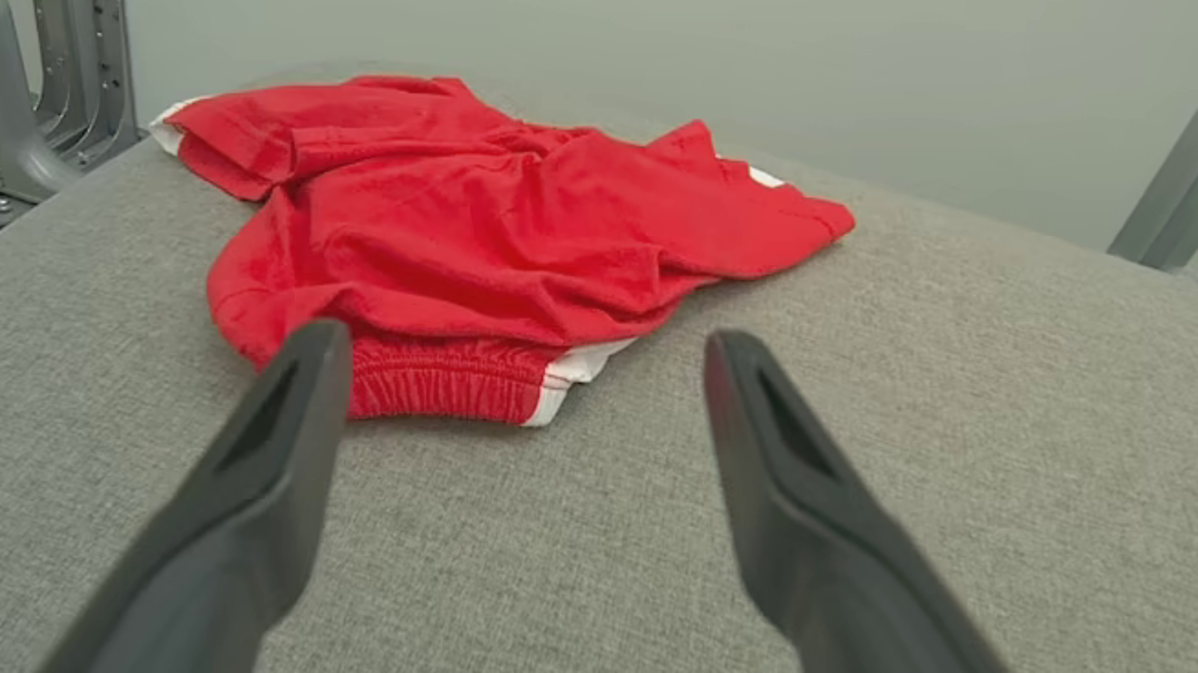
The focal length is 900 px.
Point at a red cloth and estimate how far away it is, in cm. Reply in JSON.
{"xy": [503, 240], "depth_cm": 30.0}
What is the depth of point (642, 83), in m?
0.726
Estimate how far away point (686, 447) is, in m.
0.275
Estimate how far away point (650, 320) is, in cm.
29.4
